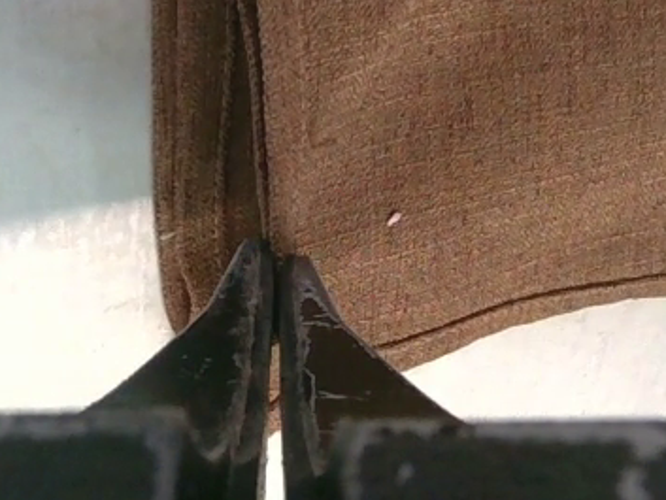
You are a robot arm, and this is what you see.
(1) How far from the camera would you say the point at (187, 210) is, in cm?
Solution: ~15.8 cm
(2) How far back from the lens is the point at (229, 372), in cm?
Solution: ~9.1 cm
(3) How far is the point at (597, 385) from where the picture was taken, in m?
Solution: ~0.272 m
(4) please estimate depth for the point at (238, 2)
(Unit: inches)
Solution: ~5.6 in
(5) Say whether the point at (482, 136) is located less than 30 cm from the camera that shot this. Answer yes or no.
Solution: yes
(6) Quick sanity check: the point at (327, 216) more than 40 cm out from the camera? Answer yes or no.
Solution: no
